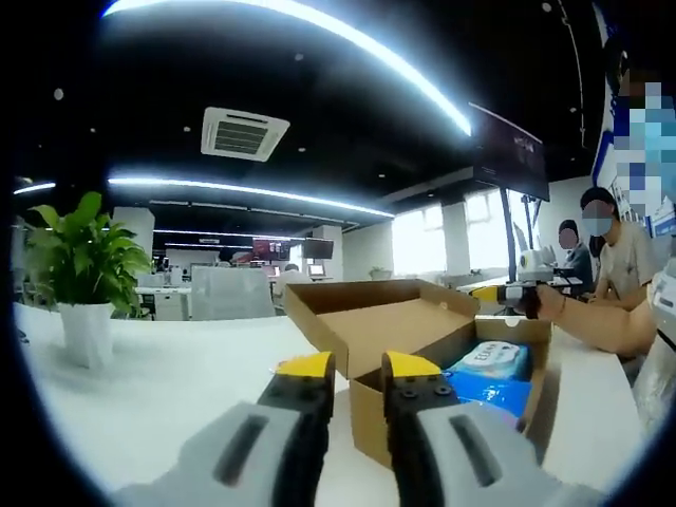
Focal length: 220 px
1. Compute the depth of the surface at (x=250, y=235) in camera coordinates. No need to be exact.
217 inches
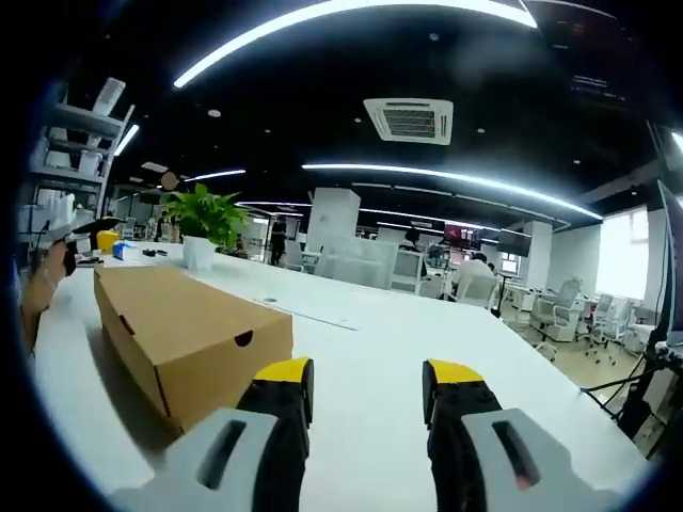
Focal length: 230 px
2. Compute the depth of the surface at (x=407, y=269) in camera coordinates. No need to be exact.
97 inches
